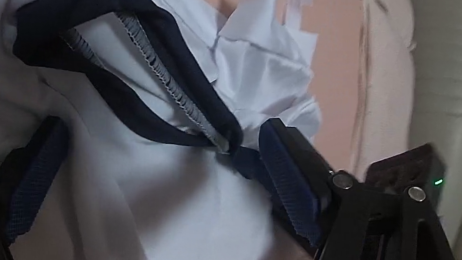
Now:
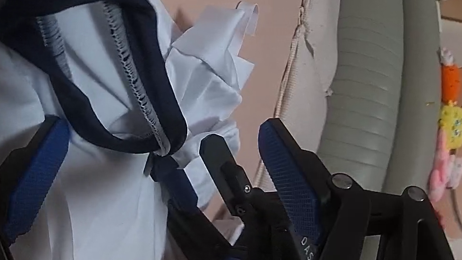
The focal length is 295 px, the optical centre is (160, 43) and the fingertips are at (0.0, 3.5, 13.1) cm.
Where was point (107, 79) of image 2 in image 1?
[147, 84]
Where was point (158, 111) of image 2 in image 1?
[202, 108]
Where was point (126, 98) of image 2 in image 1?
[167, 100]
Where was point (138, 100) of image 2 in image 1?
[176, 102]
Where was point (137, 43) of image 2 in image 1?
[162, 45]
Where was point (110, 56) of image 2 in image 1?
[139, 62]
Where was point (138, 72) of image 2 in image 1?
[170, 73]
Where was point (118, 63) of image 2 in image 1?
[147, 68]
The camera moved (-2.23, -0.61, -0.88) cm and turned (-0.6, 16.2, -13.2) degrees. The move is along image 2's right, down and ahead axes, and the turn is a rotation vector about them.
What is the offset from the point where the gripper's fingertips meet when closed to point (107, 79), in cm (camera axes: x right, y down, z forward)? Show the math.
In image 1: (147, 84)
Lens distortion: small
With the camera's turn undone = (147, 84) rotated by (0.6, -16.2, 13.2) degrees = (51, 69)
Disparity in x = 51 − 107 = -56 px
Pixels from centre = 51 − 160 = -109 px
Depth = (focal length × move right − pixels from centre × move ahead) / disparity = (295 × (-2.23) − (-109) × (-0.88)) / (-56) = (-657.85 − 95.92) / (-56) = -753.77 / (-56) = 13.5 cm
Right of the camera = (x − centre x) × depth / focal length = (107 − 160) × 13.5 / 295 = -2.4 cm
Down from the camera = (y − centre y) × depth / focal length = (79 − 43) × 13.5 / 295 = 1.6 cm
Offset = (right, down, depth) − fingertips = (-2.4, 1.6, 13.5) − (0.0, 3.5, 13.1) = (-2.4, -1.9, 0.4) cm
Between the fingers? maybe
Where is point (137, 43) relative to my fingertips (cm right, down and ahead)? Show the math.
In image 1: (162, 45)
Lens distortion: small
With the camera's turn undone = (162, 45) rotated by (0.6, -16.2, 13.2) degrees = (77, 32)
Disparity in x = 77 − 137 = -60 px
Pixels from centre = 77 − 160 = -83 px
Depth = (focal length × move right − pixels from centre × move ahead) / disparity = (295 × (-2.23) − (-83) × (-0.88)) / (-60) = (-657.85 − 73.04) / (-60) = -730.89 / (-60) = 12.2 cm
Right of the camera = (x − centre x) × depth / focal length = (137 − 160) × 12.2 / 295 = -1.0 cm
Down from the camera = (y − centre y) × depth / focal length = (43 − 43) × 12.2 / 295 = 0.0 cm
Offset = (right, down, depth) − fingertips = (-1.0, 0.0, 12.2) − (0.0, 3.5, 13.1) = (-1.0, -3.5, -0.9) cm
Between the fingers? no
